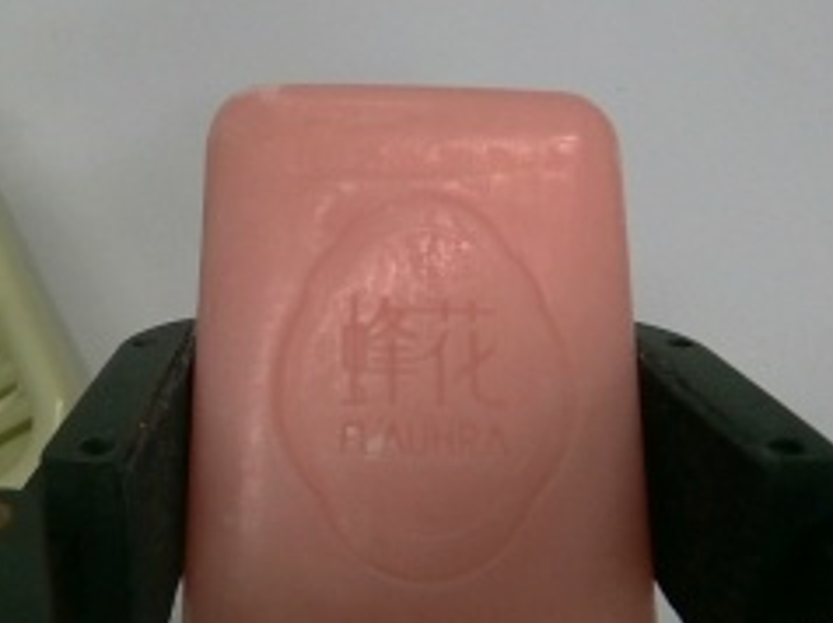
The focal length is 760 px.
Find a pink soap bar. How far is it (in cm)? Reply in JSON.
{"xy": [418, 593], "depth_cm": 7.9}
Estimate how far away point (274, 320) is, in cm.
8.4
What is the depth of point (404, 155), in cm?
8.7
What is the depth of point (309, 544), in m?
0.080
